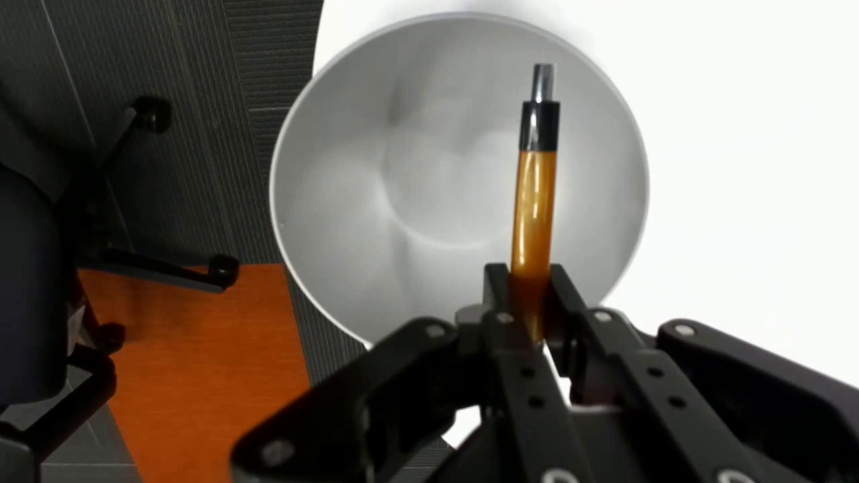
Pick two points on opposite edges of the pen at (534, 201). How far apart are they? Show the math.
True span ≈ 1.1 cm
Edges: (515, 201), (554, 203)
Span in pixels = √((554 − 515)² + (203 − 201)²) = 39 px
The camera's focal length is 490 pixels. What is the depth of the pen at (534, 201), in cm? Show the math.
Distance = focal length × true span / span in pixels = 490 × 1.1 / 39 = 13.8 cm
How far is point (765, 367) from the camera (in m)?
0.105
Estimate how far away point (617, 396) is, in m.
0.100
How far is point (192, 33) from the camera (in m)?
0.952
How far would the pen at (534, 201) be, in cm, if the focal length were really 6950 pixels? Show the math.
Distance = focal length × true span / span in pixels = 6950 × 1.1 / 39 = 196.0 cm
